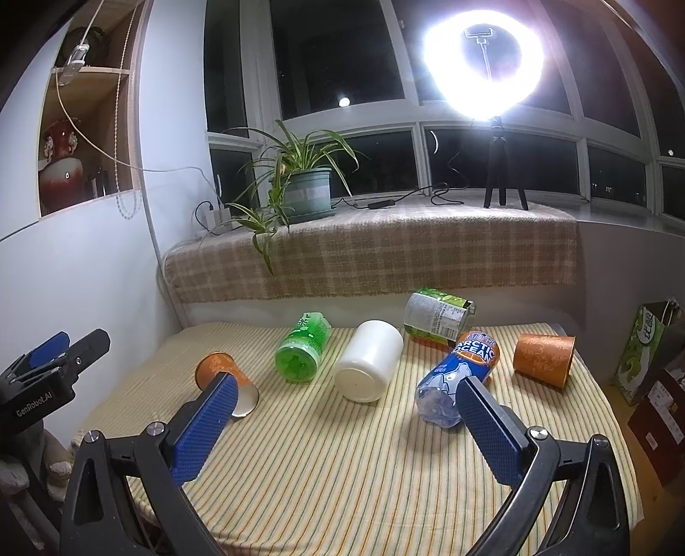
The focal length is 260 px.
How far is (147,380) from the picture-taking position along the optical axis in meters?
0.40

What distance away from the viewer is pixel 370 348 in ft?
1.07

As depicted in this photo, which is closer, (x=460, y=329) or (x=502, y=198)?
(x=460, y=329)

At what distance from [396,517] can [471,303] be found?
310 millimetres

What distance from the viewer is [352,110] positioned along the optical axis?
39.65 inches

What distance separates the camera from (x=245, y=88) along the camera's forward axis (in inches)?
37.97

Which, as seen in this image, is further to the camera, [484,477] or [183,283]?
[183,283]

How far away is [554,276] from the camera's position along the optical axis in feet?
1.28

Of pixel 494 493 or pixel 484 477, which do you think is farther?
pixel 484 477

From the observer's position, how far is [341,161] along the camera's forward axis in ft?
3.83

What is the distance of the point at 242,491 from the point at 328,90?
1437 millimetres

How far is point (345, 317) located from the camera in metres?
0.53

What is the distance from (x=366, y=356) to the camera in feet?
1.02

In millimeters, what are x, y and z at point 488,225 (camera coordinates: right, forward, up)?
(246, 393, 120)

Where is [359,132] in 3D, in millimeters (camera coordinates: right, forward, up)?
(71, 1062, 759)

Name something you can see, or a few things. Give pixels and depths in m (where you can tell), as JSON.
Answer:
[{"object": "white jar", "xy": [369, 362], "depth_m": 0.304}, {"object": "striped cloth", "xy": [343, 471], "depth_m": 0.232}, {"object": "blue Arctic Ocean bottle", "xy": [454, 379]}, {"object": "green-labelled container", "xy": [439, 317], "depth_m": 0.375}, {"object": "green tea bottle", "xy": [302, 347], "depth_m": 0.357}]

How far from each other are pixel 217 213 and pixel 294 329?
54.7cm

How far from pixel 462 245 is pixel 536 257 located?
156 millimetres
